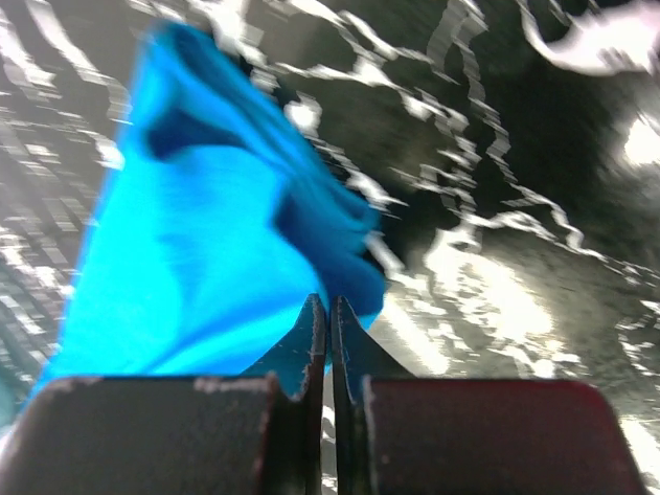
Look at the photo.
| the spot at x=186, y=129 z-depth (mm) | 162 |
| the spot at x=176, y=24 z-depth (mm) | 162 |
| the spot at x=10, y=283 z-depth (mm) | 420 |
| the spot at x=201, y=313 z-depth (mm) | 237 |
